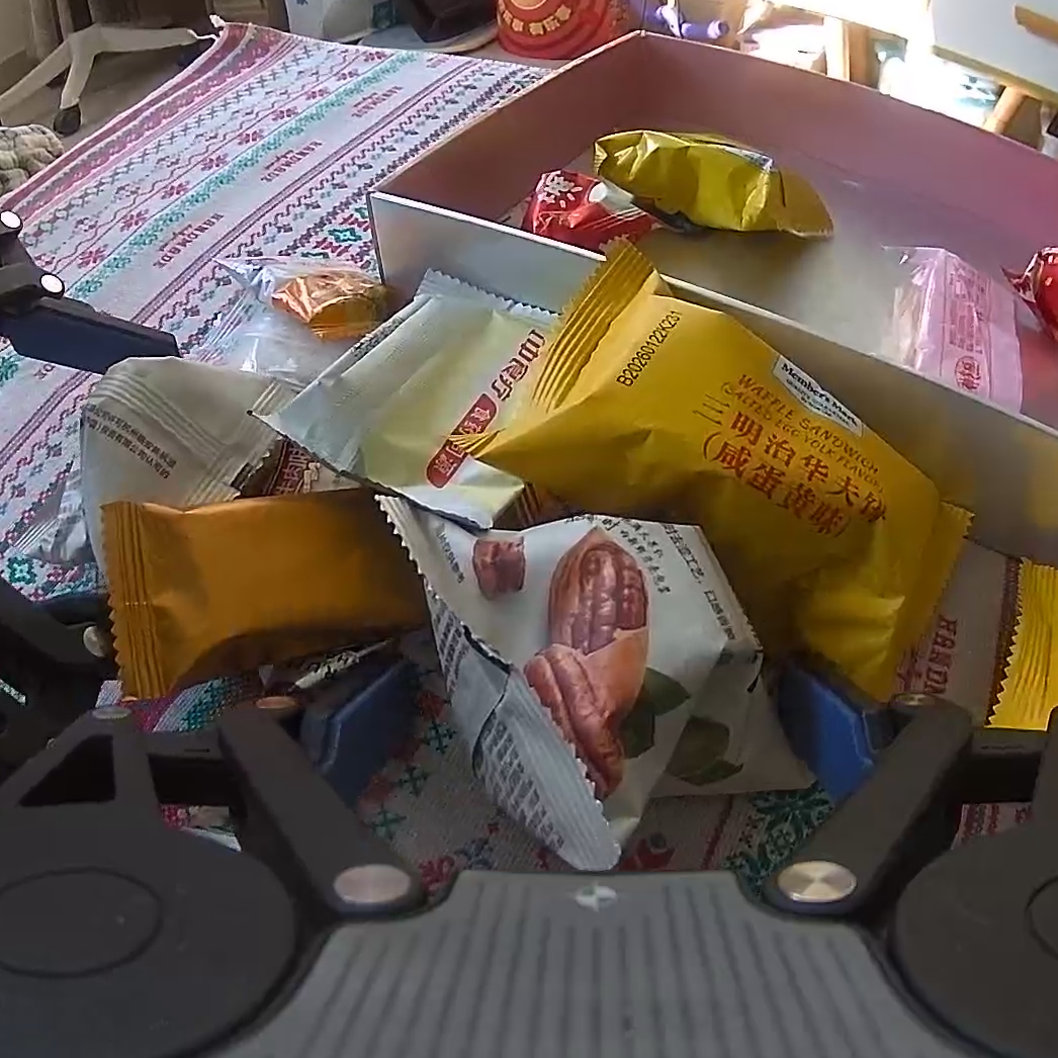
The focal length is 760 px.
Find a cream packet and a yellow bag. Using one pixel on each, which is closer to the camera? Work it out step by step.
Cream packet: pixel (601, 657), depth ≈ 11.8 cm
Yellow bag: pixel (657, 411), depth ≈ 13.9 cm
Compare the depths: 11.8 < 13.9
Closer: cream packet
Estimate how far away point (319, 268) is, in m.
0.226
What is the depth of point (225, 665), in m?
0.140
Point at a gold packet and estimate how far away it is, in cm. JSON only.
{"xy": [242, 585], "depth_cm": 14.1}
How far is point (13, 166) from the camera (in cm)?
35.5
